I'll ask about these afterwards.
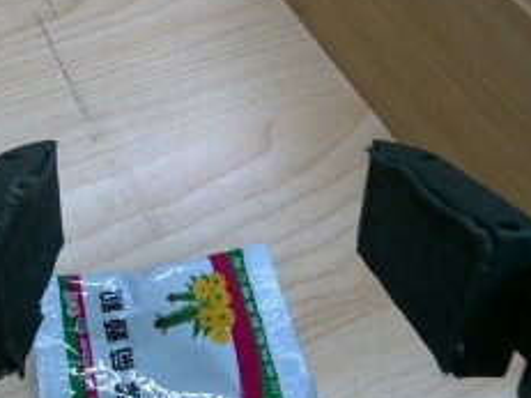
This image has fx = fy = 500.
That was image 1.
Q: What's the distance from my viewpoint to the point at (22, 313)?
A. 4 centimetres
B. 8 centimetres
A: B
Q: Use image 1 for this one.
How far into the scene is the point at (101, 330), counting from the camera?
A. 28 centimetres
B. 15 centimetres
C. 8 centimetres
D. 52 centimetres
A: B
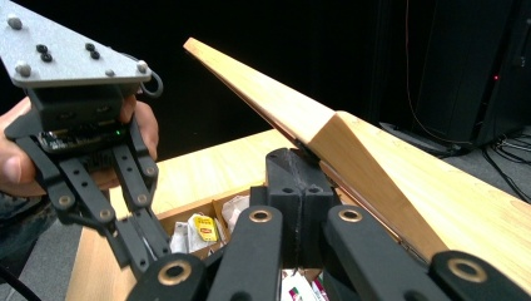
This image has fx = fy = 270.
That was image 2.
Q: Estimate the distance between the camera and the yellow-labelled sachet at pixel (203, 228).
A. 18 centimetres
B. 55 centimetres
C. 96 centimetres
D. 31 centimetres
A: D
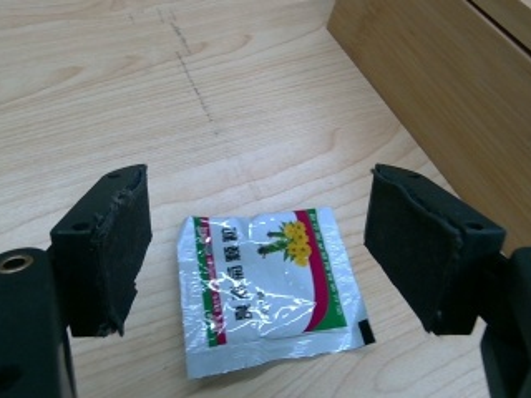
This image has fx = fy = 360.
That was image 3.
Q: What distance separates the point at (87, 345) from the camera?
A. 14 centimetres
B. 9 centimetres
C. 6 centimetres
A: A
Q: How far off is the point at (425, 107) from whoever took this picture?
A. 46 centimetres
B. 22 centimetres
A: B
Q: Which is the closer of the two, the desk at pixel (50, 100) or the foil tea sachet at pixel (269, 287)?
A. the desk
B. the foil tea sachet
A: B
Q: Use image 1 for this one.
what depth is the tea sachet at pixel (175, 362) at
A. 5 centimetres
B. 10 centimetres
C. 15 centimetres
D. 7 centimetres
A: C
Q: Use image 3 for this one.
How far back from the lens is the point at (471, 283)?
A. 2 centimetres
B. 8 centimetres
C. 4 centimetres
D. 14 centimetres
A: B
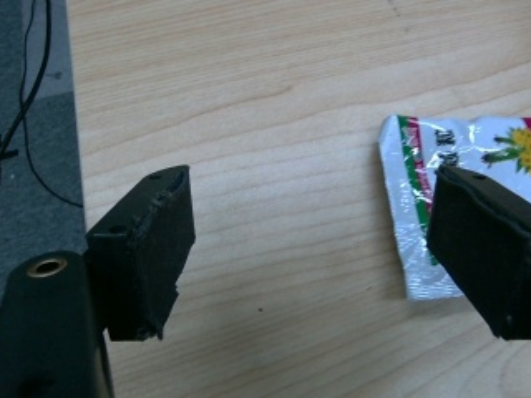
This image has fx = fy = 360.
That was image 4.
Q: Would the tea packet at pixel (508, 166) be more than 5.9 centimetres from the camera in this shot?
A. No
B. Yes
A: B
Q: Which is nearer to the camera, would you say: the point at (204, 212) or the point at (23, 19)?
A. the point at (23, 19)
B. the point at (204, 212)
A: B
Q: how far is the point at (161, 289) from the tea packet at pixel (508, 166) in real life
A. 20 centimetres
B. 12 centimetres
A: B
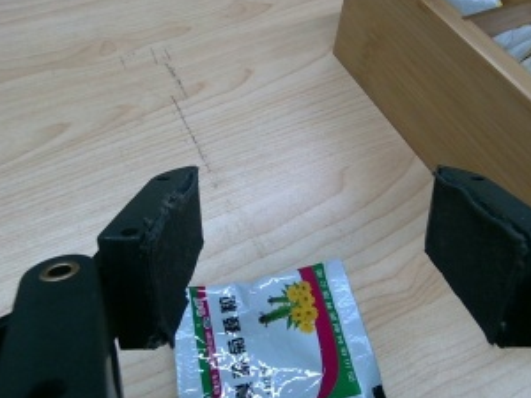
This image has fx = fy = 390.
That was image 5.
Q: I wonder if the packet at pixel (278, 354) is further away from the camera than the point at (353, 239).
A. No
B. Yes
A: A
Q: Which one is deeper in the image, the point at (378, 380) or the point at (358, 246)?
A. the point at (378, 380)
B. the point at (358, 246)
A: B
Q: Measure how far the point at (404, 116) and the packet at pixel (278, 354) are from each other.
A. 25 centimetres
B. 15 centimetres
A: B
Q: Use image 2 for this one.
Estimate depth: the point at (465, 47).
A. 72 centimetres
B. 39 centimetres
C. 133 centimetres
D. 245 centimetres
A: C
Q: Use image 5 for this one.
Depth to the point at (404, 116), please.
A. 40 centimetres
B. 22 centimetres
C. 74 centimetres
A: B
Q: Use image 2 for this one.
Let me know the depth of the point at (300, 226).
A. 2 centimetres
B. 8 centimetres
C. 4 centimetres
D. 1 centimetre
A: B
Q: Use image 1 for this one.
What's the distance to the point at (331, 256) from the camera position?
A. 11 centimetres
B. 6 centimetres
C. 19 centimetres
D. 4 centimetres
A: C
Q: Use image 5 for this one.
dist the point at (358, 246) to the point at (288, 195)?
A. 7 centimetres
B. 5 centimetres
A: B
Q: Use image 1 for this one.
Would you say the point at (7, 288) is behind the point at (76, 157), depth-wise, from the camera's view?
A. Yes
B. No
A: B
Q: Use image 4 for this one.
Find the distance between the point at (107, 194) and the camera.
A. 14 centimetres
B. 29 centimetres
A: A
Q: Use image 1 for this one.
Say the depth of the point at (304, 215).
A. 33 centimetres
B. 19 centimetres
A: B
